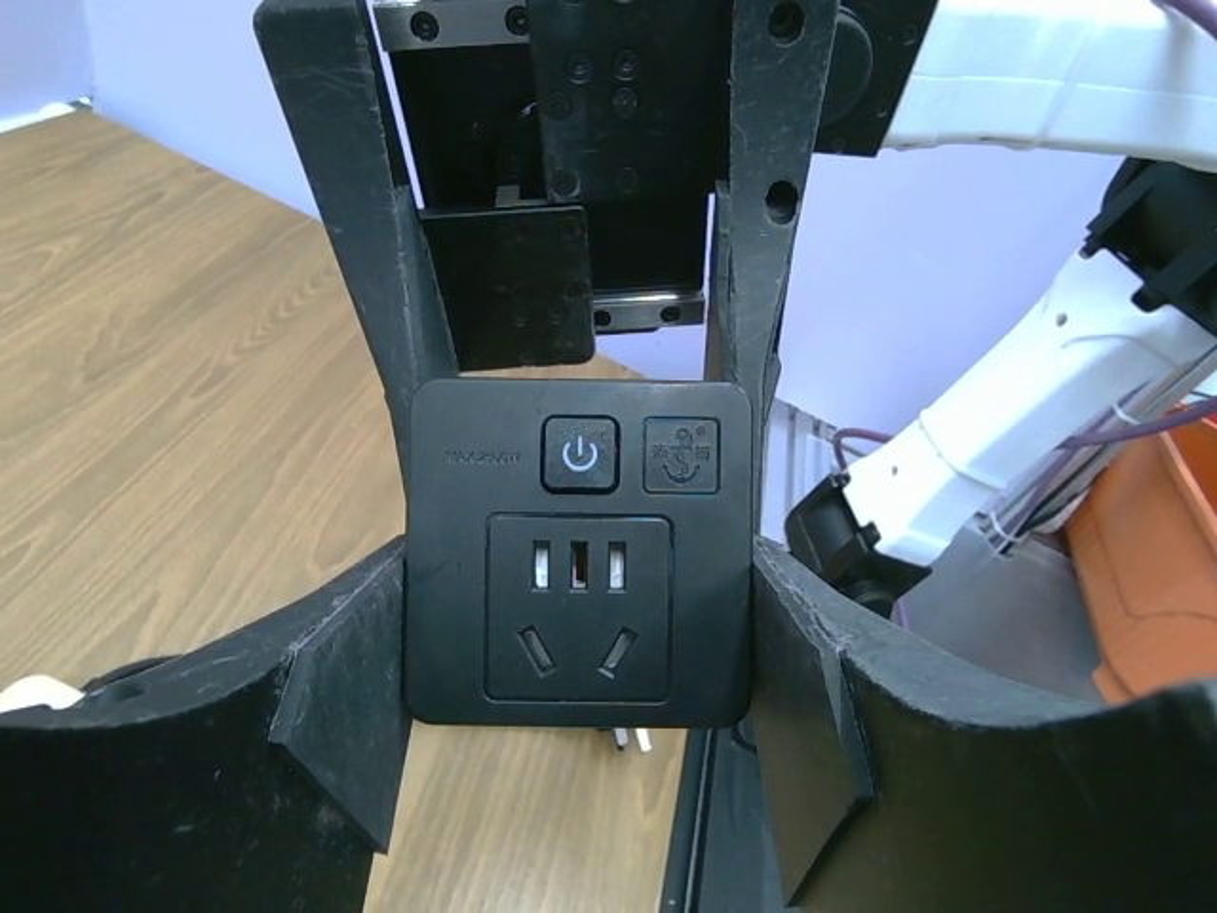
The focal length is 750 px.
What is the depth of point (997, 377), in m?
0.399
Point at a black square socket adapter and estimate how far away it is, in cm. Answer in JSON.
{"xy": [580, 508], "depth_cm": 12.5}
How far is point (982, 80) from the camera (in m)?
0.249
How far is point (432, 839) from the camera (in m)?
0.378
